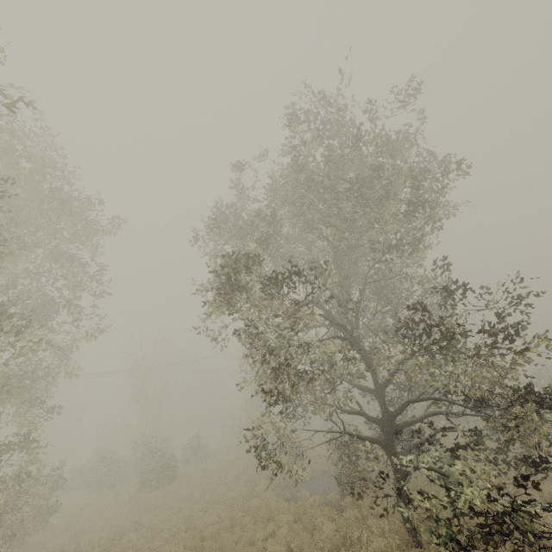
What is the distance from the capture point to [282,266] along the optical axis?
34.2 ft

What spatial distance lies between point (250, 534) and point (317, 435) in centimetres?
2295

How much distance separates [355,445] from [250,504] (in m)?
9.88

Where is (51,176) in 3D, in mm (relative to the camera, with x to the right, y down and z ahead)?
(-9762, -4328, 11992)

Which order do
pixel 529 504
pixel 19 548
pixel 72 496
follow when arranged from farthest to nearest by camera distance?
pixel 72 496 → pixel 19 548 → pixel 529 504

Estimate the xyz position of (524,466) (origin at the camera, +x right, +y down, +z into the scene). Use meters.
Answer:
(5.60, 4.28, 6.21)

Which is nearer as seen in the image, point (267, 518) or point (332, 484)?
point (267, 518)

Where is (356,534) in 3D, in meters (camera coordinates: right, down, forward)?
(2.71, 8.69, 9.29)

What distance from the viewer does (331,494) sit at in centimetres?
1323

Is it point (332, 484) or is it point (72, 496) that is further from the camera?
point (72, 496)

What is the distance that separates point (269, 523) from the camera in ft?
40.2

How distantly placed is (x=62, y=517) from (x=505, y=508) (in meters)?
24.0

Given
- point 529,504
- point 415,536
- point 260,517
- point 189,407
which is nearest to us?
point 529,504

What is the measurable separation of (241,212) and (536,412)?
12.6 meters

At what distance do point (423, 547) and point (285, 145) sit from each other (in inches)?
503

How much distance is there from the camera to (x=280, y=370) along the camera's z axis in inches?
285

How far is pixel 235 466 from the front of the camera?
2327cm

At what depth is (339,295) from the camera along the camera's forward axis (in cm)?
1209

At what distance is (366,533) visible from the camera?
9.73m

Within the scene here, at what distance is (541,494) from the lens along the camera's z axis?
1038 centimetres

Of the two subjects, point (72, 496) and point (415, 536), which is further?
point (72, 496)

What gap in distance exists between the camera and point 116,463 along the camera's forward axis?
81.9 feet
